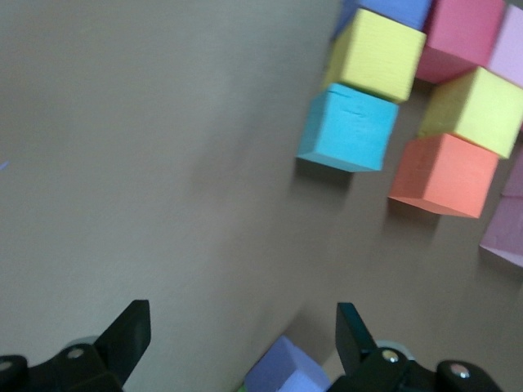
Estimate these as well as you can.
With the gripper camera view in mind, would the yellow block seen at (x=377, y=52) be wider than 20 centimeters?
No
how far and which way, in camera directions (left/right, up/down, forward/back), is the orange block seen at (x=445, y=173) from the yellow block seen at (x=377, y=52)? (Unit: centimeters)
6.8 centimeters to the right, 9.9 centimeters down, 2.0 centimeters forward
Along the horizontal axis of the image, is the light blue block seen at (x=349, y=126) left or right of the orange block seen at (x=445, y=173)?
Left
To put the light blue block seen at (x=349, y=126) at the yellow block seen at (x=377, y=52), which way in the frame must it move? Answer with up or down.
Up
